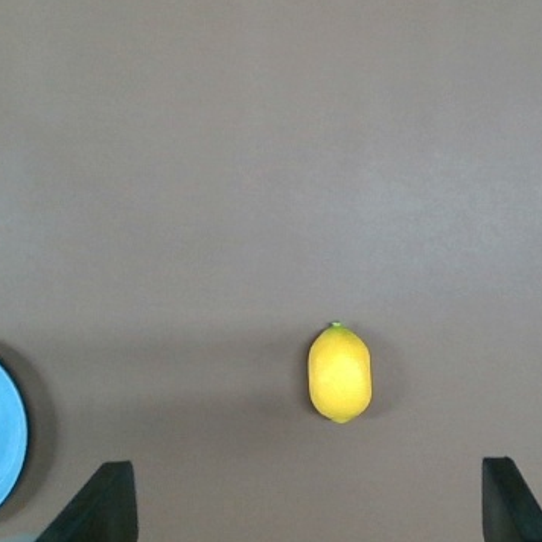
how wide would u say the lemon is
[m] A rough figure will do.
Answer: Approx. 0.05 m.
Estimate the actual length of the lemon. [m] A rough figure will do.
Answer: Approx. 0.09 m.
